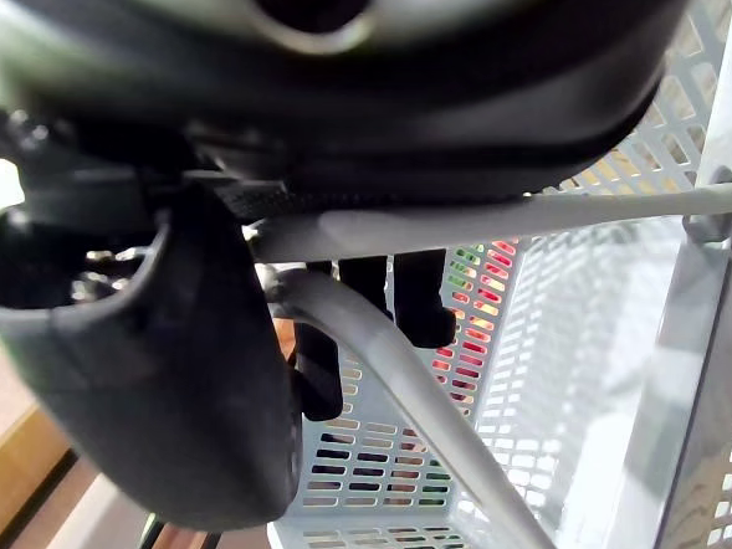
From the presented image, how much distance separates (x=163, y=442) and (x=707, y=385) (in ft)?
0.54

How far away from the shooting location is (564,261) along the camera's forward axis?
308 mm

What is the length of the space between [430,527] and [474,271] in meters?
0.22

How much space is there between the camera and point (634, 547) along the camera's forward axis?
0.13 metres

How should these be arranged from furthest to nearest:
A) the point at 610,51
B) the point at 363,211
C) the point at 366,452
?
1. the point at 366,452
2. the point at 363,211
3. the point at 610,51

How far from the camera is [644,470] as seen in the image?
13.3 cm

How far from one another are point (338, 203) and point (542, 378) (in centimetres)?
28.7

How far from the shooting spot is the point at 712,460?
142 mm

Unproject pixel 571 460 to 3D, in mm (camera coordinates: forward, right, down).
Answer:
(265, 146, 132)

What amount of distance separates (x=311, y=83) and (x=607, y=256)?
0.31m

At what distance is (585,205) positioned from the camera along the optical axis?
3.95 inches

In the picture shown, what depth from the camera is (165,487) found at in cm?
7.0

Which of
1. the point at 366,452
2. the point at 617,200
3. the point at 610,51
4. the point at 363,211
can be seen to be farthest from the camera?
the point at 366,452

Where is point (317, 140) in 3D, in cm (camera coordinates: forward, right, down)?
(5.7, -0.7, -2.0)

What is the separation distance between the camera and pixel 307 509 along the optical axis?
26.9 centimetres

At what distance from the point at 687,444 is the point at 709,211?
7.8 centimetres

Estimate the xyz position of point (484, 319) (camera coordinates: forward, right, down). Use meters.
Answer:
(0.347, 0.109, 0.042)

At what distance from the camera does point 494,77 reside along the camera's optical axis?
0.05 metres

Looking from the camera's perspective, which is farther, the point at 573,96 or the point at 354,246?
the point at 354,246

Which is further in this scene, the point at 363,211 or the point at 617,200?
the point at 617,200

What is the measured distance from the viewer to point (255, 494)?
0.248 feet

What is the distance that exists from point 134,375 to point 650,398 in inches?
6.45

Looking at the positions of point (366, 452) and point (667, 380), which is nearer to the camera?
point (667, 380)
